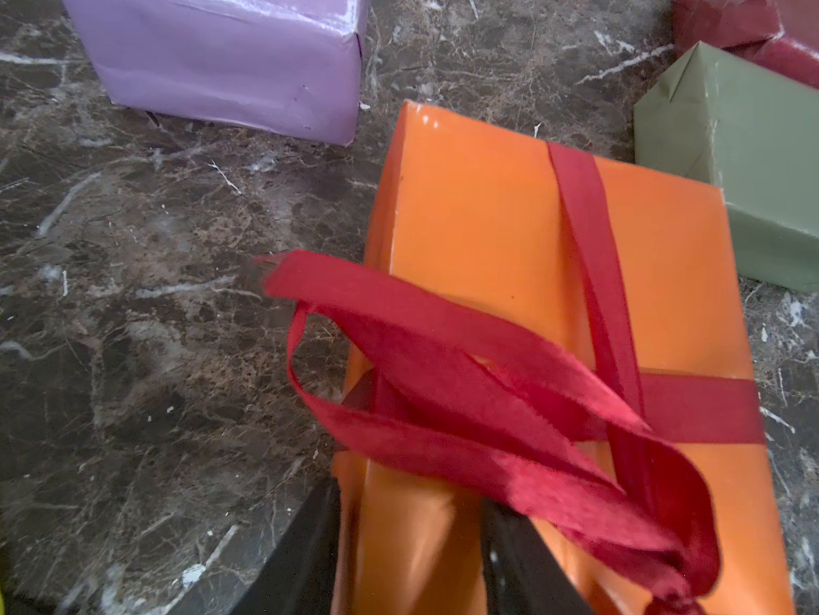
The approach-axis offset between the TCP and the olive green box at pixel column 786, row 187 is 18.0 cm.
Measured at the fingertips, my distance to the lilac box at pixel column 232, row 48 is 19.7 cm.
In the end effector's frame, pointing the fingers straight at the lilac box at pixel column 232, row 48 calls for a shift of 8.4 cm to the left and 10.9 cm up.
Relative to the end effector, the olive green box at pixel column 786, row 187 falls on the right.
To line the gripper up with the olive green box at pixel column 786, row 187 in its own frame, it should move 25.3 cm to the right and 4.1 cm up.
